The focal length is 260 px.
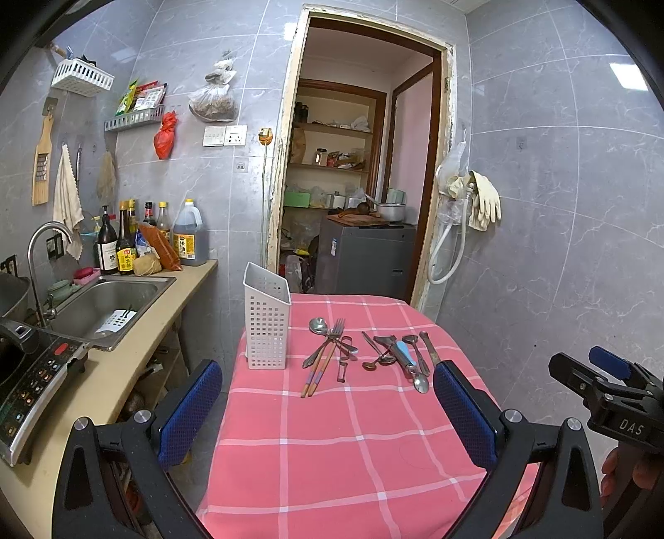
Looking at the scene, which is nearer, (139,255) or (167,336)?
(139,255)

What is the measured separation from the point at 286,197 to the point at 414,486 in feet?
6.891

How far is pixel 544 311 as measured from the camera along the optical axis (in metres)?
0.602

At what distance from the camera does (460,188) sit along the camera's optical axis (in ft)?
2.950

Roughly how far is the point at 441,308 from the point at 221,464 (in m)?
1.206

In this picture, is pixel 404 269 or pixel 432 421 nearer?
pixel 432 421

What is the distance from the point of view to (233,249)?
97.5 cm

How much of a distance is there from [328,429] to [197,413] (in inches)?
11.34

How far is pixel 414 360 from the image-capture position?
1.626ft

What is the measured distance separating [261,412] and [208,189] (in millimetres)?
858

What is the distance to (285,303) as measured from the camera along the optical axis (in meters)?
0.396

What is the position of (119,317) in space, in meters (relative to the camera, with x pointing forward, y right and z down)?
(0.625, -0.682, 0.092)

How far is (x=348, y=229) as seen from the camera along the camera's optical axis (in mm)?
1391

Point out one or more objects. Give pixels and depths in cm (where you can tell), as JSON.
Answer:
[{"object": "open doorway", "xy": [357, 187], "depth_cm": 227.0}, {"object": "pink checked cloth", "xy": [332, 448], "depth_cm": 28.8}, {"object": "blue-handled spoon", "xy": [402, 348], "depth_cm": 52.2}, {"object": "steel sink", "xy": [104, 305]}, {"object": "induction cooker", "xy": [29, 373]}, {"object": "white perforated utensil holder", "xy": [267, 324], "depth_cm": 40.5}]

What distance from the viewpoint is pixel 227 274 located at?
1007 mm

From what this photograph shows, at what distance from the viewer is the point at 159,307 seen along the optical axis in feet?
1.854

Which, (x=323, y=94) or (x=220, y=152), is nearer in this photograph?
(x=220, y=152)

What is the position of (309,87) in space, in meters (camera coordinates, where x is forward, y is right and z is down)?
(1.713, -0.163, -1.761)
